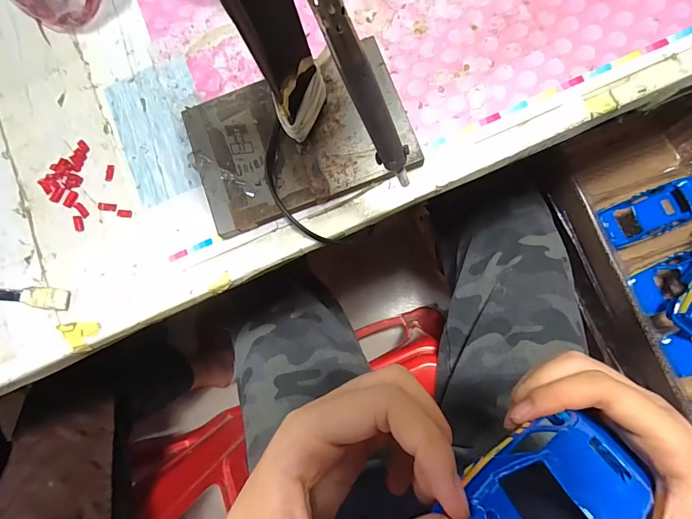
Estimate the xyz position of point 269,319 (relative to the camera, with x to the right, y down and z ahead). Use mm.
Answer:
(-97, 76, 477)

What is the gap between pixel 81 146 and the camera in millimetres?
289

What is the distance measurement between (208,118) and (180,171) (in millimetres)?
44

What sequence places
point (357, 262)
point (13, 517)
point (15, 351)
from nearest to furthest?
point (15, 351)
point (13, 517)
point (357, 262)

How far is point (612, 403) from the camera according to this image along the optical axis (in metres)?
0.161

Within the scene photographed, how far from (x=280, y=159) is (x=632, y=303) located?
398 mm

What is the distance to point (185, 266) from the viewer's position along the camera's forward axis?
26.9 centimetres

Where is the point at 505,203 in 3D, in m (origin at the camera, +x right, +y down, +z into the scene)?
(0.195, -0.069, 0.460)

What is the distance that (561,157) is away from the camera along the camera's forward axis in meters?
0.452

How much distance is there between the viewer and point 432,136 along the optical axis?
10.26 inches

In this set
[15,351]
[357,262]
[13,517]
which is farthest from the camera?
[357,262]

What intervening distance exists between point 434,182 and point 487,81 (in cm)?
8.0

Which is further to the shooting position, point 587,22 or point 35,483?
point 35,483

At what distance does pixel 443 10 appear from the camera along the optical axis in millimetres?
271

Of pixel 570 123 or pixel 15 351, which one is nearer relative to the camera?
pixel 570 123

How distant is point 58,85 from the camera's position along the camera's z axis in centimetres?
29.7

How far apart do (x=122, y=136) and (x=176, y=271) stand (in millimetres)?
115

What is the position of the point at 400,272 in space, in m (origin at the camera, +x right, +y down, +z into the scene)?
(0.147, 0.035, 1.010)

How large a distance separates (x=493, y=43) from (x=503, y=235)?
0.780 ft

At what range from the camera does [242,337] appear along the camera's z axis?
48.3 centimetres

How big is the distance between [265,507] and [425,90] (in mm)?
259

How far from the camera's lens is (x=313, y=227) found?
26.3cm

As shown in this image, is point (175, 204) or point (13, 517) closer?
point (175, 204)
